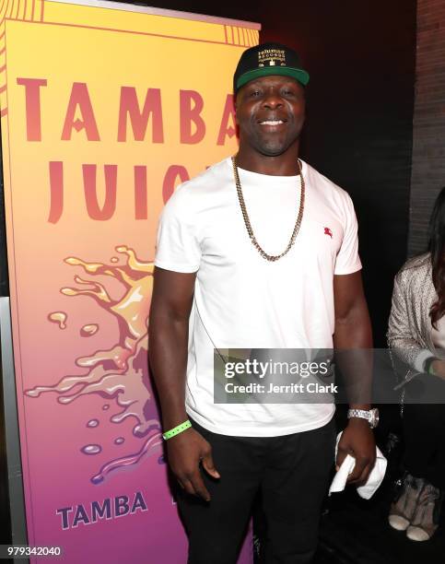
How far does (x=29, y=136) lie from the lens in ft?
5.22

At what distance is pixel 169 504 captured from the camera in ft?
6.59

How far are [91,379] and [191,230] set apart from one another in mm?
664

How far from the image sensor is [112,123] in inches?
67.4

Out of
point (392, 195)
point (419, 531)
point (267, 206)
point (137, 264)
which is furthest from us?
point (392, 195)

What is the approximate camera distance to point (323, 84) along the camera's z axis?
8.59 feet

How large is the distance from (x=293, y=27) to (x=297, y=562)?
1980 millimetres

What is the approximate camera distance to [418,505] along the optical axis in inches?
94.9

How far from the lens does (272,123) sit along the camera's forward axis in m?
1.47

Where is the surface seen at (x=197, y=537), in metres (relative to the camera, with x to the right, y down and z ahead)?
(-0.07, 0.70, 1.57)

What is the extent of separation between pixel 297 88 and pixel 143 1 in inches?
24.0

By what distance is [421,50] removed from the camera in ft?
11.7

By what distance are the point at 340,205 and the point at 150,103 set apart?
664mm

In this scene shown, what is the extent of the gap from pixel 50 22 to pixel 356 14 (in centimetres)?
168

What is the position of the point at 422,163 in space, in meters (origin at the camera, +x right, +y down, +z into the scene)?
(1.30, -0.77, 3.71)

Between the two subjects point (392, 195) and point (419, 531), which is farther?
point (392, 195)

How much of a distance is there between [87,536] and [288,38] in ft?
6.62

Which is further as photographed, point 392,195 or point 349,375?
point 392,195

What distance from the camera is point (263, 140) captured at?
1481mm

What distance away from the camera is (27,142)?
5.22ft

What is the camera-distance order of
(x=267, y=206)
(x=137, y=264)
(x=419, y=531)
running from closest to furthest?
(x=267, y=206) → (x=137, y=264) → (x=419, y=531)

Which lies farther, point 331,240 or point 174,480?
point 174,480

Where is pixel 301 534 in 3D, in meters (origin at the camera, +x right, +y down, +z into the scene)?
(0.23, 0.73, 1.63)
